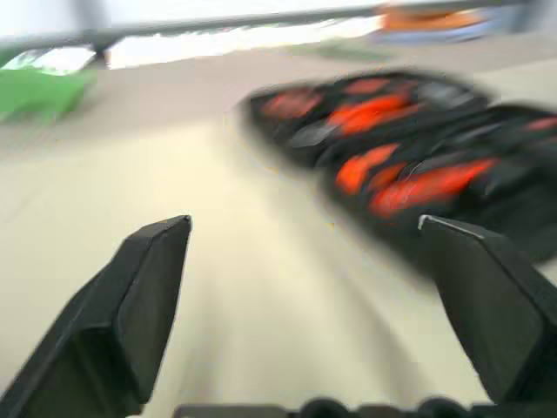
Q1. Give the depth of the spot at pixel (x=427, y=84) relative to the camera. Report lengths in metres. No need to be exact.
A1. 0.37

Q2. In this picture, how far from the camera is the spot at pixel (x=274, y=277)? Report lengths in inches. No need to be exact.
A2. 7

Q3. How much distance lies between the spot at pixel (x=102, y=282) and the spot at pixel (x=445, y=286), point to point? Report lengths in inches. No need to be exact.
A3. 3

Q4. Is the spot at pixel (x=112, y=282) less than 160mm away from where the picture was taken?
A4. yes

